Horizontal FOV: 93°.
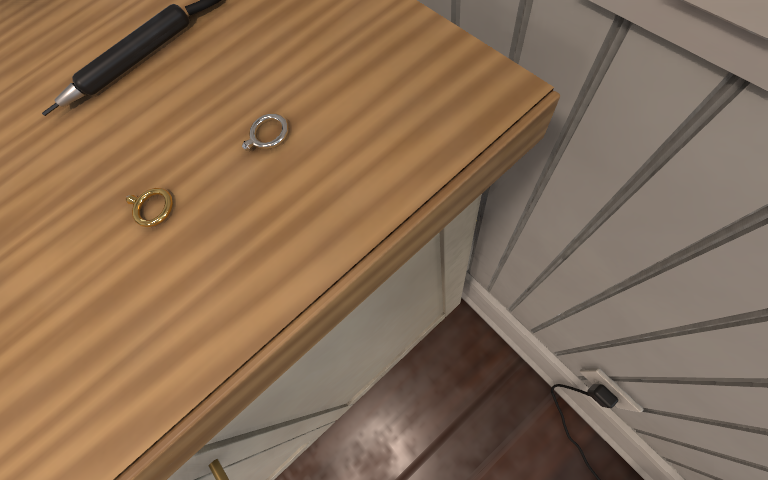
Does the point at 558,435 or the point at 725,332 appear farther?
the point at 558,435

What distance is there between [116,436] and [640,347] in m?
0.518

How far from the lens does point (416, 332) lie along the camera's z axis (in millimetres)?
796

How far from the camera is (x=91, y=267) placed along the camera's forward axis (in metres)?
0.207

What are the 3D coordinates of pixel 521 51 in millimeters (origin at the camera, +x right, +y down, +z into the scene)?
(101, -138, 267)

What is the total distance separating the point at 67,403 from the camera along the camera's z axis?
18.1cm

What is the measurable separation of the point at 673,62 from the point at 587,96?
61mm

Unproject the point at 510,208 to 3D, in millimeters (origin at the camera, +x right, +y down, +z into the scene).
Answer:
(159, -40, 457)

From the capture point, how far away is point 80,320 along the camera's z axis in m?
0.196

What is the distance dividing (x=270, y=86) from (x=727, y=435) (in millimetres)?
609

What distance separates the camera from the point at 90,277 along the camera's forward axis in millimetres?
204

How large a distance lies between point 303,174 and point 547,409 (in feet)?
3.064

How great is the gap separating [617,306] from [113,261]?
47.6 cm

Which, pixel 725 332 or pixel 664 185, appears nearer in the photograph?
pixel 664 185

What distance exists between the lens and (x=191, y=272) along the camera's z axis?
0.195m

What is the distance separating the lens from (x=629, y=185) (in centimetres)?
27.9

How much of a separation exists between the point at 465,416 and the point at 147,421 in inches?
34.74

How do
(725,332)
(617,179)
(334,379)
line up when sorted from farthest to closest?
(334,379) > (725,332) > (617,179)

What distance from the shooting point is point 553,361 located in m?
0.771

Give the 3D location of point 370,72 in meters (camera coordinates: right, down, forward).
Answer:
(-0.008, -0.103, 0.223)

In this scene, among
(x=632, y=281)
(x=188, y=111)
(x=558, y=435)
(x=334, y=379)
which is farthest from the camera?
(x=558, y=435)

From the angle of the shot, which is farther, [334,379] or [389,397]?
[389,397]

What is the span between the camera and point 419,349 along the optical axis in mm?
986
